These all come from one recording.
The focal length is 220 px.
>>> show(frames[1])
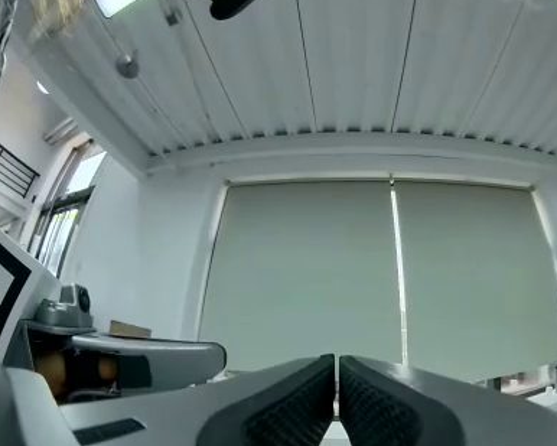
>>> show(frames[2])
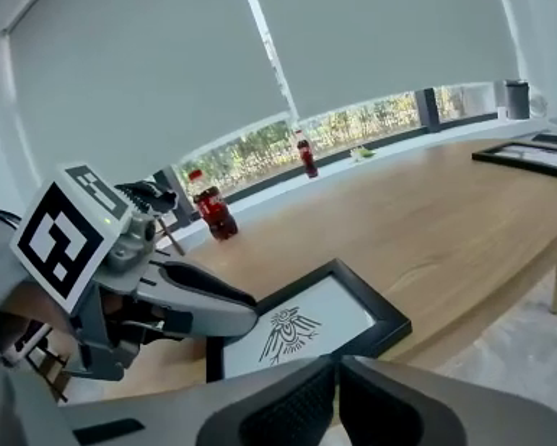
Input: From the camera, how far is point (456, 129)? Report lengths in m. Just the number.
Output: 1.13
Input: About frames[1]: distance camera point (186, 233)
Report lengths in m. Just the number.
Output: 2.19
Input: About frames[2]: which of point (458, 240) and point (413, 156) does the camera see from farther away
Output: point (413, 156)
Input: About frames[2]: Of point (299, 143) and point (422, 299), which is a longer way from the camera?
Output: point (299, 143)
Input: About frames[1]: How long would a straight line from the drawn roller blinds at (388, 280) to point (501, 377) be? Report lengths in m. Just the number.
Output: 1.37
